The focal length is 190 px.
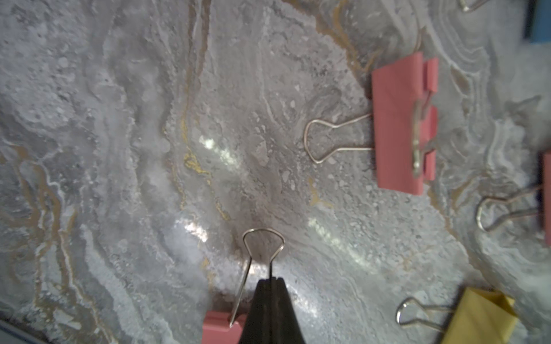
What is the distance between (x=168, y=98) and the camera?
0.09 metres

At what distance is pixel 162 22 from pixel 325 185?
9.8 cm

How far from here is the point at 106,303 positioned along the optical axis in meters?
0.11

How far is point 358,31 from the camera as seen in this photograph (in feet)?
0.27

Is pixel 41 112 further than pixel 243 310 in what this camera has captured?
No

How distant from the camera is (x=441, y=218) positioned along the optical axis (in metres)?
0.10

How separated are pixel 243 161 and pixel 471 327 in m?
0.15

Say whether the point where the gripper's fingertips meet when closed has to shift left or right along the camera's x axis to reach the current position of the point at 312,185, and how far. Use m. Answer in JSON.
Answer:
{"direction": "right", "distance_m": 0.021}

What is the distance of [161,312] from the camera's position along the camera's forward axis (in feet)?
0.36

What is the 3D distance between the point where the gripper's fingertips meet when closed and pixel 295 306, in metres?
0.03

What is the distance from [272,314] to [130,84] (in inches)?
4.14

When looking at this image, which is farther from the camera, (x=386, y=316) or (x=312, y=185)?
(x=386, y=316)

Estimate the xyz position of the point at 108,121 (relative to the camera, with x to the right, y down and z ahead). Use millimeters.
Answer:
(-73, -23, 86)

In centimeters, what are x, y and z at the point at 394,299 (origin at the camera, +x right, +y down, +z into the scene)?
(7.4, 6.9, 11.5)

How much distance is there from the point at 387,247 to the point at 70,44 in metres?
0.17

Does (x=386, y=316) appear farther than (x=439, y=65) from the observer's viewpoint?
Yes

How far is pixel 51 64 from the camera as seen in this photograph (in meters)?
0.08

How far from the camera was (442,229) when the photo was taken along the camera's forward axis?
0.349 feet

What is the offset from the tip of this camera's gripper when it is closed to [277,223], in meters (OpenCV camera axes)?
(0.003, -0.027, 0.006)

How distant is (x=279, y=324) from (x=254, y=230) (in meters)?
0.04

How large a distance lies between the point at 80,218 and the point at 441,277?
0.655 ft

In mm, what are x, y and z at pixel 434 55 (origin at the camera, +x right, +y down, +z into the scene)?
(74, -51, 87)

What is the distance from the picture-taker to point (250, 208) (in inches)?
3.88

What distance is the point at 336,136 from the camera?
93mm

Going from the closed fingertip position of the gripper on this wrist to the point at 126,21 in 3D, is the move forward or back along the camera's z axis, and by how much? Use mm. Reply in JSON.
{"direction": "back", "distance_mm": 17}
